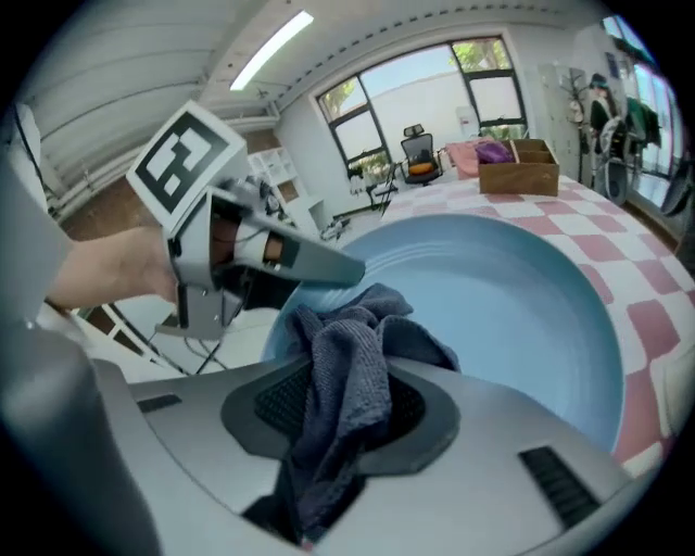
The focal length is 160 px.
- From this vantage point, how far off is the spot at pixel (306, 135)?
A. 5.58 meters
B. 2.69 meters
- B
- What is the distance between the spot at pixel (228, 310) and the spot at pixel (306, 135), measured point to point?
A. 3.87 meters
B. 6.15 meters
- A
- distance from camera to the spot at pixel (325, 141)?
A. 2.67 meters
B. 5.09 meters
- A
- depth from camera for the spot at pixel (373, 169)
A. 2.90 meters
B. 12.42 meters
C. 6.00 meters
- A
